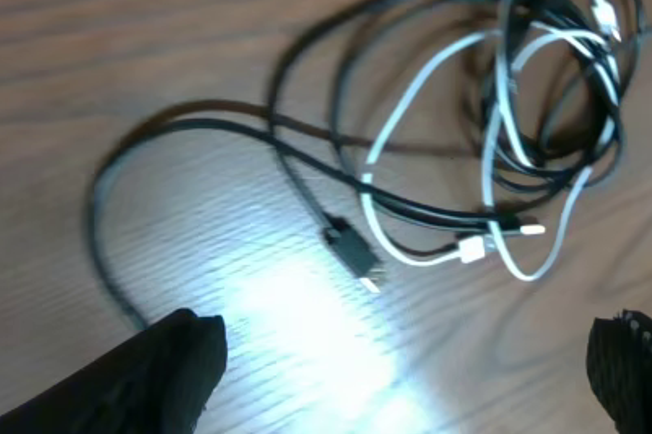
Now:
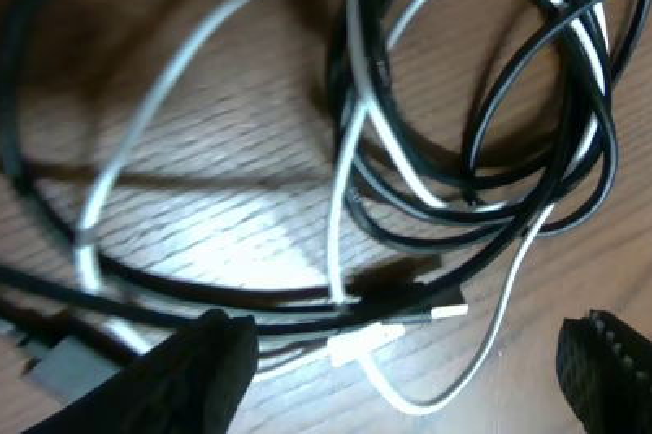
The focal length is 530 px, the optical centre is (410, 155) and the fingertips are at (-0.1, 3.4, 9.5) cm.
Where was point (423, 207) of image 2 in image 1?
[522, 165]
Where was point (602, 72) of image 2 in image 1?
[615, 94]
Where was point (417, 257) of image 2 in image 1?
[511, 201]
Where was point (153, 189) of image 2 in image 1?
[390, 151]
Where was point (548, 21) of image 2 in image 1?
[583, 67]
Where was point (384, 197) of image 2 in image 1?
[499, 161]
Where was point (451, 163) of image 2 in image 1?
[532, 145]
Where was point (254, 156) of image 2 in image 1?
[434, 138]
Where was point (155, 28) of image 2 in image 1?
[402, 71]
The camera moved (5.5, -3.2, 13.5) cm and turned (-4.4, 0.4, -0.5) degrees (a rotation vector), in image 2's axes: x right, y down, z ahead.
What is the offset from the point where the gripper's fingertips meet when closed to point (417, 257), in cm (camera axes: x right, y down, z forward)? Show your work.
Same point in image 1: (511, 201)
Lens distortion: small
With the camera's turn undone = (511, 201) rotated by (4.4, -0.4, 0.5) degrees = (507, 161)
Shift in y = 161 - 257 = -96 px
Pixels from centre = 161 - 155 = 6 px
Depth = (focal length * move down - pixels from centre * move ahead) / shift = (530 * (-3.2) - 6 * 13.5) / (-96) = (-1696 - 81) / (-96) = -1777 / (-96) = 18.5 cm
Right of the camera = (x - centre x) * depth / focal length = (417 - 410) * 18.5 / 530 = 0.2 cm
Down from the camera = (y - centre y) * depth / focal length = (257 - 155) * 18.5 / 530 = 3.6 cm
Offset = (right, down, depth) - fingertips = (0.2, 3.6, 18.5) - (-0.1, 3.4, 9.5) = (0.3, 0.2, 9.0) cm
Between the fingers? no
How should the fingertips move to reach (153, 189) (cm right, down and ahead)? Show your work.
Same point in image 1: (390, 151)
Lens distortion: small
With the camera's turn undone = (390, 151) rotated by (4.4, -0.4, 0.5) degrees = (386, 110)
Shift in x = 386 - 153 = 233 px
Pixels from centre = 386 - 410 = -24 px
Depth = (focal length * move right - pixels from centre * move ahead) / shift = (530 * 5.5 - (-24) * 13.5) / 233 = (2915 - (-324)) / 233 = 3239 / 233 = 13.9 cm
Right of the camera = (x - centre x) * depth / focal length = (153 - 410) * 13.9 / 530 = -6.7 cm
Down from the camera = (y - centre y) * depth / focal length = (189 - 155) * 13.9 / 530 = 0.9 cm
Offset = (right, down, depth) - fingertips = (-6.7, 0.9, 13.9) - (-0.1, 3.4, 9.5) = (-6.6, -2.5, 4.4) cm
Between the fingers? no
